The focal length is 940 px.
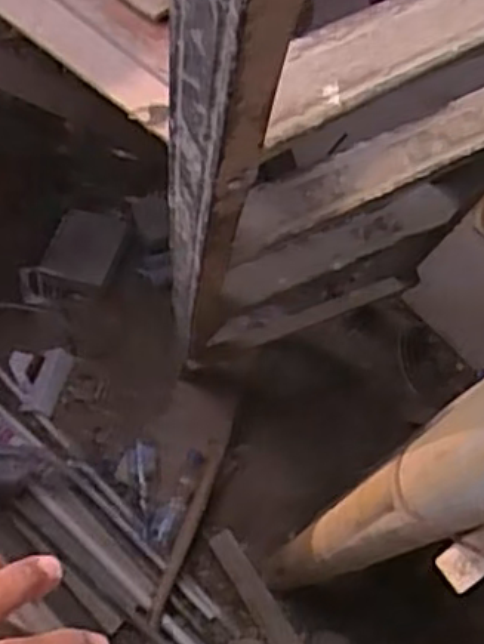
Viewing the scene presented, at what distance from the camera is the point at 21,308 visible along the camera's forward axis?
2.190 m

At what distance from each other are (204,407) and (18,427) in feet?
1.330

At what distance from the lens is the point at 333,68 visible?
2.292ft

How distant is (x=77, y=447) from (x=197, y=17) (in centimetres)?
162.9

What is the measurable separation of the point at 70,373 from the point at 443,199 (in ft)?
3.526

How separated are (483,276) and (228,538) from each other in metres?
0.868

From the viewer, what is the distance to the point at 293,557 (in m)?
1.577

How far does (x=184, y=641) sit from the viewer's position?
1.903 meters

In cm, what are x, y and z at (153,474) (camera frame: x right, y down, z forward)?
(-18.3, 31.7, 201.6)

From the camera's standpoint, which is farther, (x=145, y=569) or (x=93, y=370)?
(x=93, y=370)

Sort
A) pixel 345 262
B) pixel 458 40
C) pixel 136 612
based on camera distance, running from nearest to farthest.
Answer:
pixel 458 40 → pixel 345 262 → pixel 136 612

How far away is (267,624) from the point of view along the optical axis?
1.921 meters

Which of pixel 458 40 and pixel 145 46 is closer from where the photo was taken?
pixel 458 40

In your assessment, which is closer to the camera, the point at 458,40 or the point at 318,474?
the point at 458,40

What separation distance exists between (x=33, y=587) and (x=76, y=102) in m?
1.085

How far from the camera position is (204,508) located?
200.3 centimetres

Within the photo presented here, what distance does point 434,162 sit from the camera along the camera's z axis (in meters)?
1.084

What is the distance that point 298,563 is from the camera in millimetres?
1524

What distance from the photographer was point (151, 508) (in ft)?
6.579

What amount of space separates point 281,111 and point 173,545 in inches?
56.57

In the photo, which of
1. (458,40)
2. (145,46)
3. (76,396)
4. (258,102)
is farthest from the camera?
(76,396)

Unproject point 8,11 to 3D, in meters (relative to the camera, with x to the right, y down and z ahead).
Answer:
(-0.230, -0.307, 0.933)

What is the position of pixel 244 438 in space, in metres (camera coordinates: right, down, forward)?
(0.008, 0.249, 2.041)
